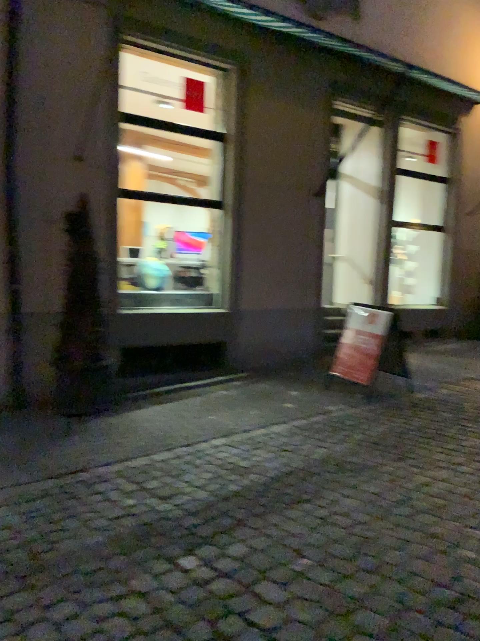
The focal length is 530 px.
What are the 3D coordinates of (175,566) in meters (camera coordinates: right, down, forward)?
(-0.32, 1.24, 2.62)

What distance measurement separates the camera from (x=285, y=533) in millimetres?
2896

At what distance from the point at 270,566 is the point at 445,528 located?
3.29ft

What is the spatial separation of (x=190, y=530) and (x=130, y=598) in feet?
2.17

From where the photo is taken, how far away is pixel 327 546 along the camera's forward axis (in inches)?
107

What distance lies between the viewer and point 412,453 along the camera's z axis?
4.08 m

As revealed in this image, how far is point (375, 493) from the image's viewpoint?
3.36 meters

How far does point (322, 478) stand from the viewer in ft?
12.0

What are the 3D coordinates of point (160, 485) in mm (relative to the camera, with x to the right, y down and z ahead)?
(-541, 1178, 3637)

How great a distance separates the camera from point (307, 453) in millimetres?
4188

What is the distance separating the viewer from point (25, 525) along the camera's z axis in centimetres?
312

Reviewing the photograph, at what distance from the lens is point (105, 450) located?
4.34m

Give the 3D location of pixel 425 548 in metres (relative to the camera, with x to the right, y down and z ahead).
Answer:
(0.93, 1.17, 2.66)

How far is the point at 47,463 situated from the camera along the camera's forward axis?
4.11 metres
